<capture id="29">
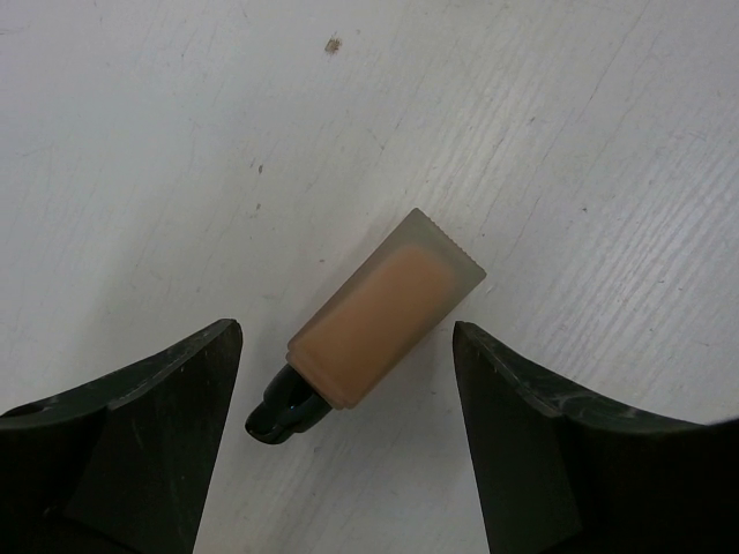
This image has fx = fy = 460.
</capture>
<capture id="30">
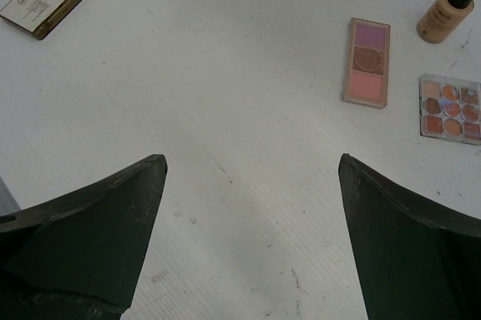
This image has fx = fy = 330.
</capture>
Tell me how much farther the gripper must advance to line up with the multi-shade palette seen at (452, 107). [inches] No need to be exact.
6 inches
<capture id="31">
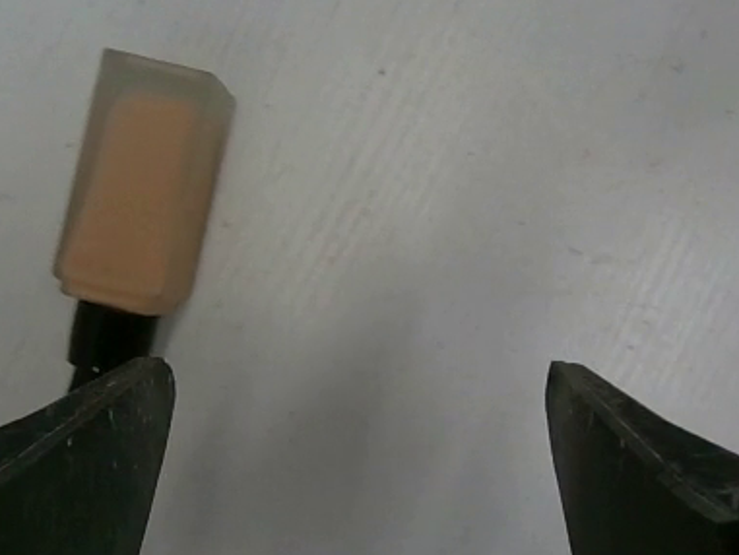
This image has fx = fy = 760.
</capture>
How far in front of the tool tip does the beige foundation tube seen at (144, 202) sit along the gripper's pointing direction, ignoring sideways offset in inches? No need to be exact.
3 inches
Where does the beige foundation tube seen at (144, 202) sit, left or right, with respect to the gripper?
Left
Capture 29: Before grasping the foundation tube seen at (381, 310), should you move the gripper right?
Yes
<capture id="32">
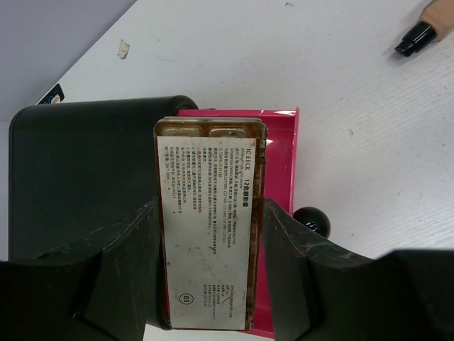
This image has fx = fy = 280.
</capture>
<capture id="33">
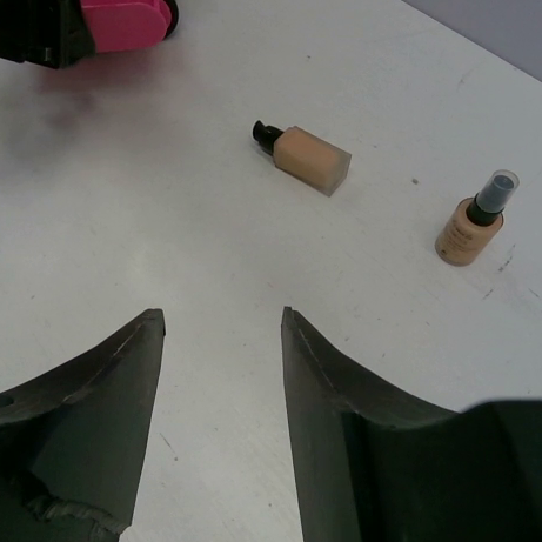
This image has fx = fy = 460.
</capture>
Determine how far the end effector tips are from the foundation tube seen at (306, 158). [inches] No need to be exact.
12 inches
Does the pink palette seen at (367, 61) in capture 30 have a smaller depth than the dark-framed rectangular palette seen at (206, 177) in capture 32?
No
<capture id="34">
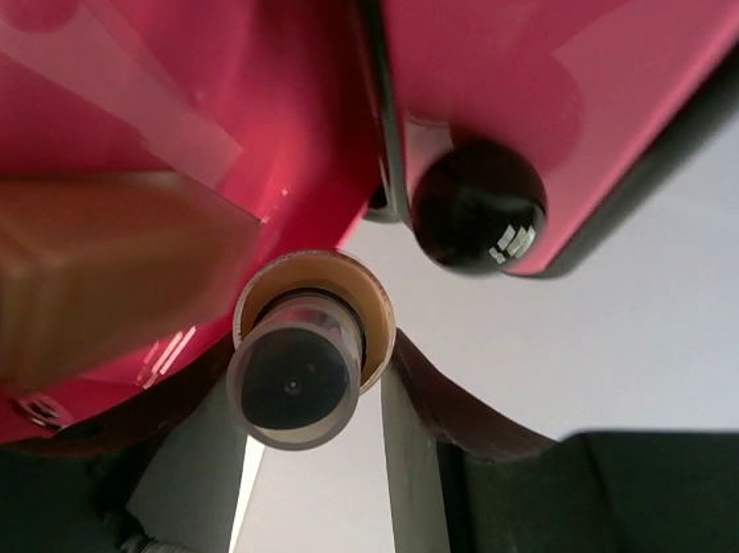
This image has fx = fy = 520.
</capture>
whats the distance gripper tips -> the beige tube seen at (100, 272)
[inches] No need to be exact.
3 inches
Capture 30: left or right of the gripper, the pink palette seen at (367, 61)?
Right
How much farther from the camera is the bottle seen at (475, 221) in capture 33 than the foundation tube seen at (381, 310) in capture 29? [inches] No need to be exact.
8 inches
